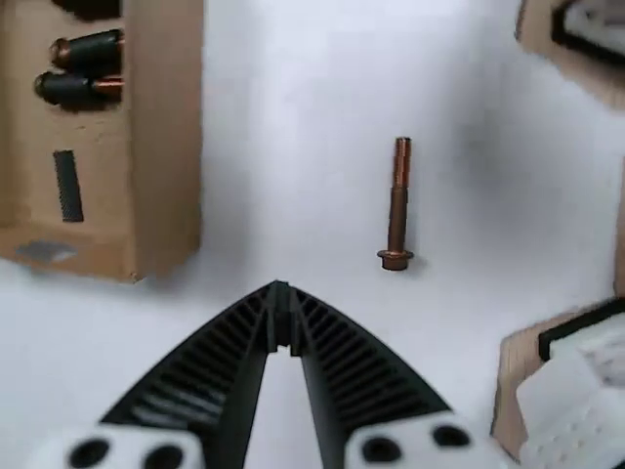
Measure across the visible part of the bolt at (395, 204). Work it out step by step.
True size ≈ 6.8 cm
Opposite edges: (395, 144), (395, 270)
Size in pixels = 270 − 144 = 126 px
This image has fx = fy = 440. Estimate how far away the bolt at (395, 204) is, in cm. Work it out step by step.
Distance = focal length × true size / size in pixels = 440 × 6.8 / 126 = 23.7 cm
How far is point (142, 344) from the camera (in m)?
0.33
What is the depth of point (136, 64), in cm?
21.7
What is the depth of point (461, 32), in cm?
22.4
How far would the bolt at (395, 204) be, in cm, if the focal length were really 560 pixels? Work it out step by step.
Distance = focal length × true size / size in pixels = 560 × 6.8 / 126 = 30.2 cm
